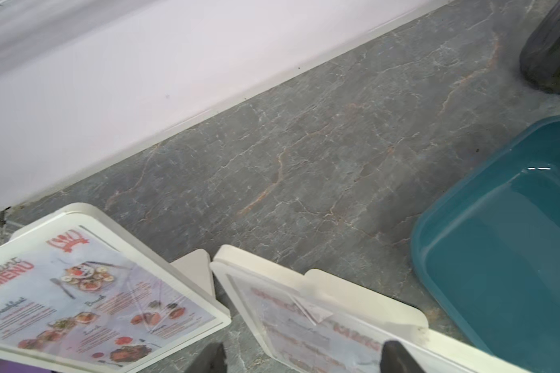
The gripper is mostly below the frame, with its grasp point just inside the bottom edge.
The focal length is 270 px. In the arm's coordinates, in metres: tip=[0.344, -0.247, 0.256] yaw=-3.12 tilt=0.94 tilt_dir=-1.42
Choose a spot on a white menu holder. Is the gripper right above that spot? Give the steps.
White menu holder: at (321, 323)
Where the gripper would land: (322, 354)
Offset right in the picture: about 0.004 m
Offset up in the picture: about 0.014 m
Picture right, in the arm's axes = (cos(yaw), sin(yaw)) = (cos(-3.12), sin(-3.12)) = (-1.000, -0.022)
Picture up, in the arm's axes = (-sin(yaw), cos(yaw)) = (0.022, -1.000)
Move = offset right * picture right + offset up * picture up = 0.004 * (-1.000, -0.022) + 0.014 * (0.022, -1.000) = (-0.004, -0.014) m
Target = tip + move = (0.344, -0.247) + (-0.004, -0.014) = (0.340, -0.261) m
Distance to move = sqrt((-0.004)^2 + (-0.014)^2) = 0.015 m
Lined up (within 0.02 m)? 0.015 < 0.02, so yes
